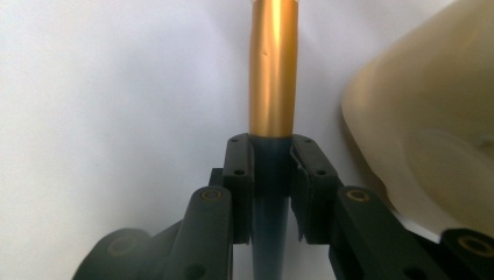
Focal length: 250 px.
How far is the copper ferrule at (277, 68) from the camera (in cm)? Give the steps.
Actual span ~ 1.4 cm
Edges: (249, 68), (296, 69)
Span in pixels = sqrt((296 - 249)**2 + (69 - 68)**2) = 47 px
Distance = focal length * actual span / span in pixels = 250 * 1.4 / 47 = 7.4 cm
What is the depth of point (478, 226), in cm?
7.1
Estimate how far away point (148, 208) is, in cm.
13.8
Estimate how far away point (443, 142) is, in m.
0.065
